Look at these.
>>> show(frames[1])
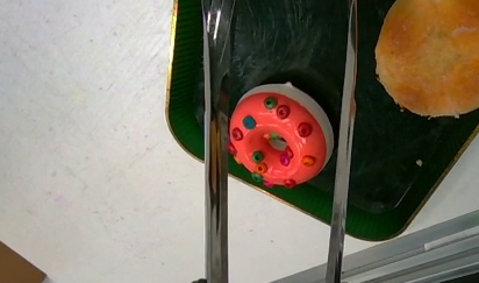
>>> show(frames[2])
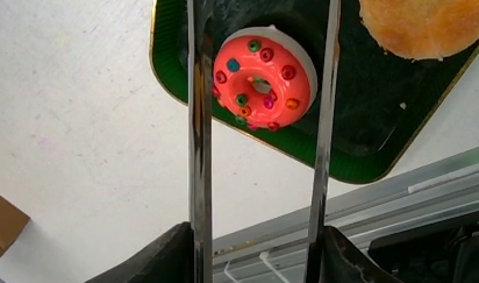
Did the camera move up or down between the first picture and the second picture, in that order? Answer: down
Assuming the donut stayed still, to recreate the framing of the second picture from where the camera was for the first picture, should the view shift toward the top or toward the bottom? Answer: toward the bottom
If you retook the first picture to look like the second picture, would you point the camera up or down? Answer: down
